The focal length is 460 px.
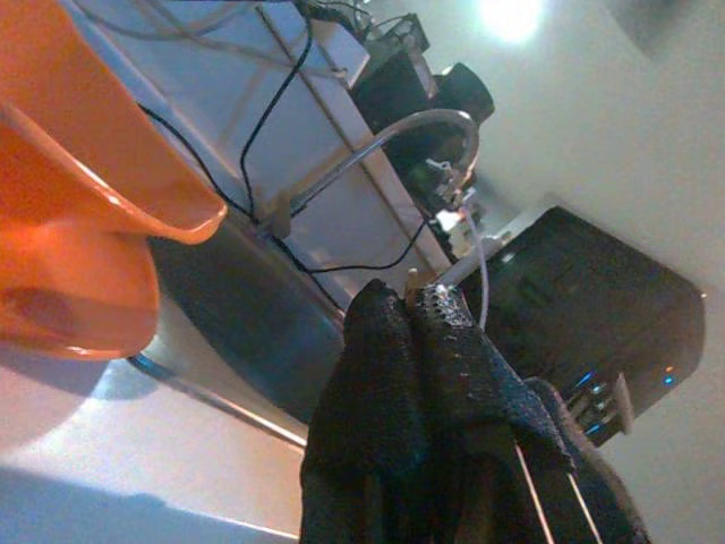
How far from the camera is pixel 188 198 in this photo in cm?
23.4

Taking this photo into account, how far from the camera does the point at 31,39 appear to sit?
22.7cm

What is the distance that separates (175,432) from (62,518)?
5.2cm

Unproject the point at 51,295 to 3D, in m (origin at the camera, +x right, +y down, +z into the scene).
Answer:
(-0.113, 0.007, 0.165)

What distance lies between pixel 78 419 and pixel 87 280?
0.058 meters

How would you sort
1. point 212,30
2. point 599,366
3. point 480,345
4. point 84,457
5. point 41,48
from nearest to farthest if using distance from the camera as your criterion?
point 480,345 → point 84,457 → point 41,48 → point 212,30 → point 599,366

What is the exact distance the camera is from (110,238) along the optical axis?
21.6 centimetres

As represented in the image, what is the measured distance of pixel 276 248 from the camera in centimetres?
70.5

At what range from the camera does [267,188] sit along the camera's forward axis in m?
0.667

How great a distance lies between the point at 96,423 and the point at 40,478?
27mm

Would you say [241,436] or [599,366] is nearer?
[241,436]

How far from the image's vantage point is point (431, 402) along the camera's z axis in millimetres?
62

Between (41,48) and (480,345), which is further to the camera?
(41,48)

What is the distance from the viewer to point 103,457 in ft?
0.513

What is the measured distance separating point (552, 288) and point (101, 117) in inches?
25.74

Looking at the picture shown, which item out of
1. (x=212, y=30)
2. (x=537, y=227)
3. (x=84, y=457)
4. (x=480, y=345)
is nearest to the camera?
(x=480, y=345)

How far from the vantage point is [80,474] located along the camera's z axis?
14.6 cm

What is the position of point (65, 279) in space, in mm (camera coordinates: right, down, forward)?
(-115, 2, 176)

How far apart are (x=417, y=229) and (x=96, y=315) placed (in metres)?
0.685

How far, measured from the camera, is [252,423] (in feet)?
0.850

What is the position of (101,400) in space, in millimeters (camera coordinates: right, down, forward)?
(-98, 47, 171)

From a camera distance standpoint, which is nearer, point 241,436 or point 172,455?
point 172,455

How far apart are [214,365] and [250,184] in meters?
0.427
